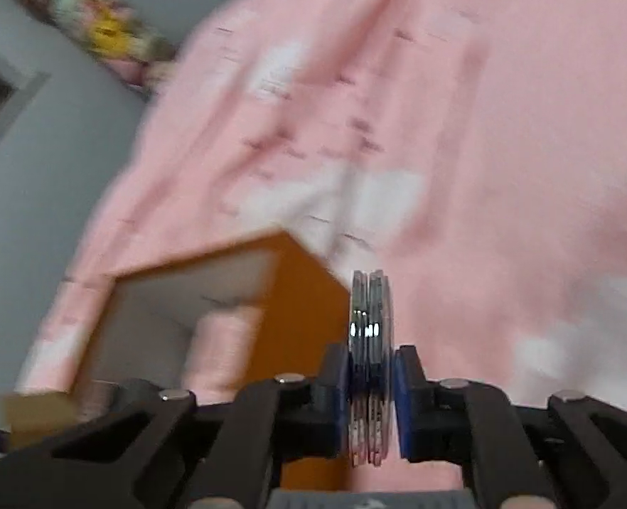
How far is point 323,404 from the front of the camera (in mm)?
99

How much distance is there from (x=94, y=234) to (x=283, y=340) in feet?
2.275

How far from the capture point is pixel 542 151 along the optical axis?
0.910ft

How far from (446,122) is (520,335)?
18.5cm

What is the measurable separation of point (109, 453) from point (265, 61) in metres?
0.761

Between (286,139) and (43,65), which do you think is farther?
(43,65)

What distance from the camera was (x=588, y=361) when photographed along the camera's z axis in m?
0.243

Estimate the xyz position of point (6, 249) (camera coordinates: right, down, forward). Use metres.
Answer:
(-1.038, -0.007, 1.583)

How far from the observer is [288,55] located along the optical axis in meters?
0.721

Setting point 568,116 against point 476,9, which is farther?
point 476,9

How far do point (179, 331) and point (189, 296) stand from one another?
0.079 m

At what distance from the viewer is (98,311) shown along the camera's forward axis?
44.8cm

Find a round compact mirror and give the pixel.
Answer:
(370, 321)

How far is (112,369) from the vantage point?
1.467ft

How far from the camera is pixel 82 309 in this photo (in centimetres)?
73.3

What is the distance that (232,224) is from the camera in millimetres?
519

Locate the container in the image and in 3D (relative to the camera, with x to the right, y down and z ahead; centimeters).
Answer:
(305, 286), at (-0.5, 2.1, 34.3)

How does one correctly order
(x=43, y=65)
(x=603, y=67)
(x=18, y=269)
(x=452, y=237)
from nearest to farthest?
(x=603, y=67) < (x=452, y=237) < (x=18, y=269) < (x=43, y=65)

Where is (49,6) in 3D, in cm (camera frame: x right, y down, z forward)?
(-118.1, -104.9, 193.2)
